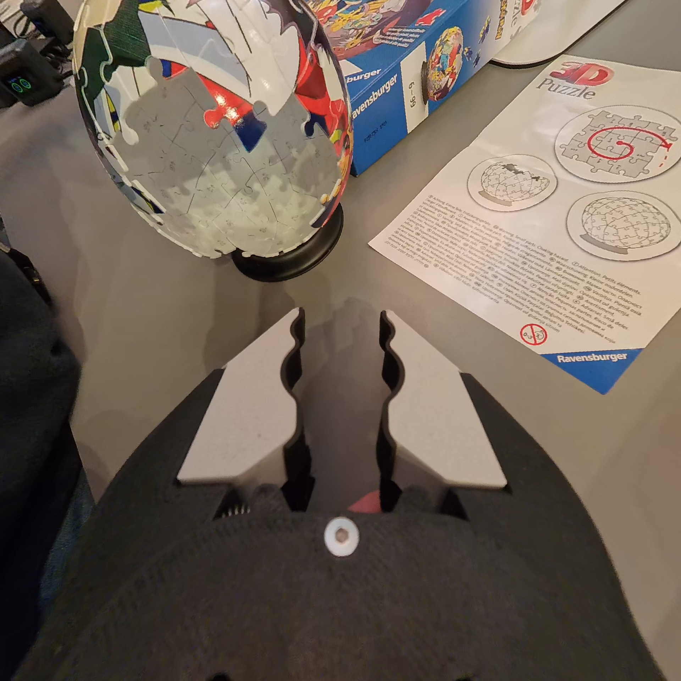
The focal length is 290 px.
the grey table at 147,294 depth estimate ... 23 cm
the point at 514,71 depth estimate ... 22 cm
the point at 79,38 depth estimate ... 10 cm
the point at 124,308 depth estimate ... 23 cm
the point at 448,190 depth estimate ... 19 cm
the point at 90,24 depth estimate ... 10 cm
